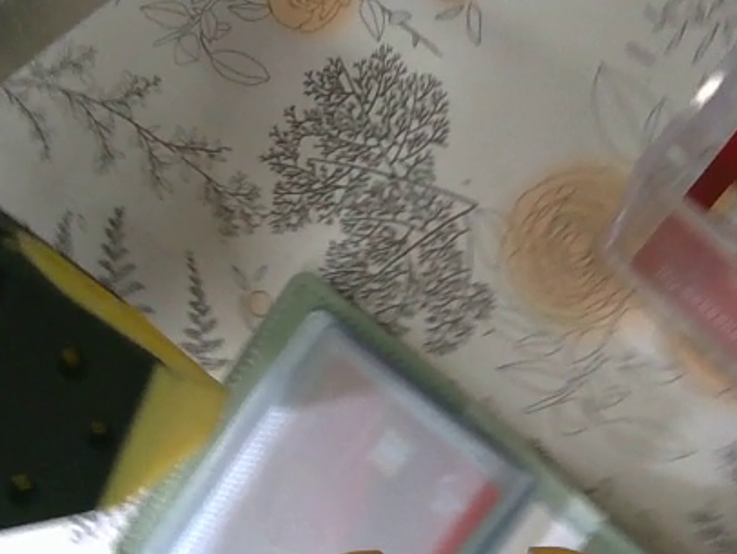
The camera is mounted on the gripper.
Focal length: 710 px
Can you tell how far the spot at pixel (31, 327) is from the camera?
Options: 13.7 centimetres | 9.7 centimetres
Answer: 13.7 centimetres
the spot at pixel (180, 280) further from lens than the spot at pixel (552, 529)
Options: No | Yes
Answer: Yes
Please tell me the depth of the spot at pixel (643, 378) as seen from the camera.
Options: 28.9 centimetres | 16.4 centimetres
Answer: 16.4 centimetres
Give me the range from the camera to the spot at pixel (510, 498).
Options: 8.7 centimetres | 16.9 centimetres | 32.8 centimetres | 4.5 centimetres
Answer: 16.9 centimetres
